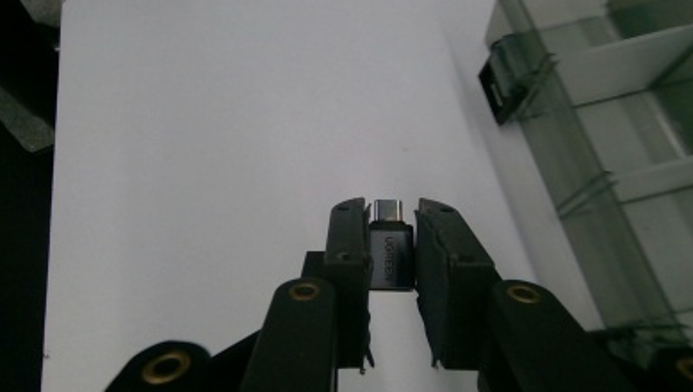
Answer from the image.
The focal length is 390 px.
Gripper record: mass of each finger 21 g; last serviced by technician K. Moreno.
<question>depth from camera for the point at (x=319, y=378)
Tell me briefly.</question>
<answer>1.9 inches.</answer>
<question>Not the pixel distance, the real one: how far is the small grey adapter at (x=389, y=253) from the point at (x=604, y=200)? Tell me briefly.</question>
<answer>Close to 3.3 inches.</answer>
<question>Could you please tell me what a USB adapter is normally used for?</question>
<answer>It is normally used to connect devices or cables that have different types of USB connector.</answer>
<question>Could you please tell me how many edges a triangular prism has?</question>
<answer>A triangular prism has nine edges.</answer>
<question>Measure the straight-line distance from the point at (x=521, y=305) to the point at (x=556, y=282). Tell me briefly.</question>
<answer>My estimate is 4.3 inches.</answer>
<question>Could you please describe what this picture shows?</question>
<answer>A black two-fingered gripper holds a small dark adapter above a plain white surface, with a clear divided container off to the right.</answer>
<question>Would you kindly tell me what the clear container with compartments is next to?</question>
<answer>The clear container is next to the plain white surface, on its right-hand side.</answer>
<question>Of the small grey adapter at (x=389, y=253) and the point at (x=556, y=282), which lies nearer to the camera? Tell me briefly.</question>
<answer>The small grey adapter at (x=389, y=253) is closest.</answer>
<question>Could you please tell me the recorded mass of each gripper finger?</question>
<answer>The recorded mass of each gripper finger is 21 g.</answer>
